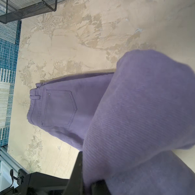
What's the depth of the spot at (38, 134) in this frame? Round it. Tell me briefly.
That's 46 centimeters.
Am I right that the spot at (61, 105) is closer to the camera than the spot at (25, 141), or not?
Yes.
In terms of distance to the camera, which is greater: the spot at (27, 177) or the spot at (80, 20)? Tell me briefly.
That would be the spot at (80, 20).
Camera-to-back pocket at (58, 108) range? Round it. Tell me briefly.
About 39 centimeters.
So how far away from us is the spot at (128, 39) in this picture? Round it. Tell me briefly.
Its depth is about 31 centimeters.
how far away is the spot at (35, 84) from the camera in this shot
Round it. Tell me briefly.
The spot at (35, 84) sits about 44 centimeters away.
